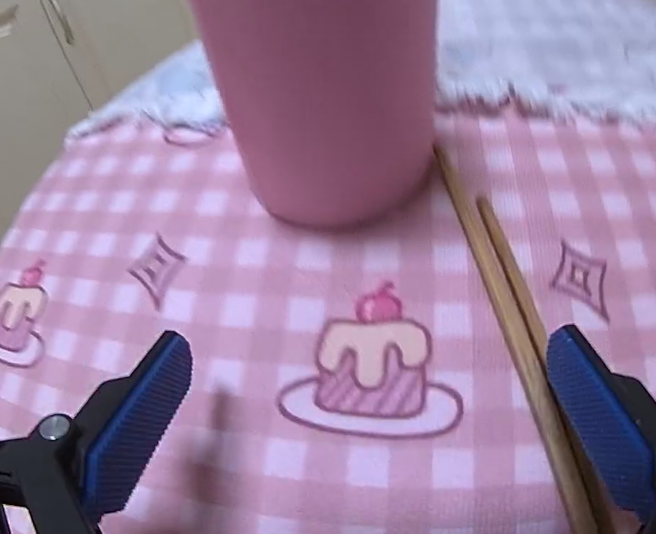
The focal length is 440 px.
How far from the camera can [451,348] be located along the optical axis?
0.133 m

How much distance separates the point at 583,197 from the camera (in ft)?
0.509

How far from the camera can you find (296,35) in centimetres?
10.0

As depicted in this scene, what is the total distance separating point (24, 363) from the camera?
5.85 inches

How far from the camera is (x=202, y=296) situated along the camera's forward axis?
0.156 metres

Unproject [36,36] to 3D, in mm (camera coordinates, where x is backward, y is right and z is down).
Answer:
(-686, -632, -449)

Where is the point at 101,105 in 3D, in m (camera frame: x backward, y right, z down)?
(-0.920, -0.560, -0.370)

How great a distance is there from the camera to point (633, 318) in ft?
0.411

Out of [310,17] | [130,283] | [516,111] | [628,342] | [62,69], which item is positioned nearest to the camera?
[310,17]

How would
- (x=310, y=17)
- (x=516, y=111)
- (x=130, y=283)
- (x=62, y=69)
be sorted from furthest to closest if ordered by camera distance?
(x=62, y=69) > (x=516, y=111) > (x=130, y=283) > (x=310, y=17)

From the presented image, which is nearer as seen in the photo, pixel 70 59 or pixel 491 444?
pixel 491 444

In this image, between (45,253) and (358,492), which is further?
(45,253)

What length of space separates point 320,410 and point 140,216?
116mm

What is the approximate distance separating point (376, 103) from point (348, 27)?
28mm

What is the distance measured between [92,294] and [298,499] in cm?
11.3

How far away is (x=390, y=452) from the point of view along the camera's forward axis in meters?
0.119

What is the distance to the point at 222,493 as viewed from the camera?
0.118m

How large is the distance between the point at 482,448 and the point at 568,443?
26 millimetres

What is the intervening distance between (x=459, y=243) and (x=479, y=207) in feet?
0.060

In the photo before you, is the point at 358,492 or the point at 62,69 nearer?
the point at 358,492

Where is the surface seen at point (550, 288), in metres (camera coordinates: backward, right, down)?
(-0.138, 0.076, 0.009)

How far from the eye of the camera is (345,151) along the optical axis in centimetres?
13.5

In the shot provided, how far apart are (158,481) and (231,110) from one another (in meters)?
0.121
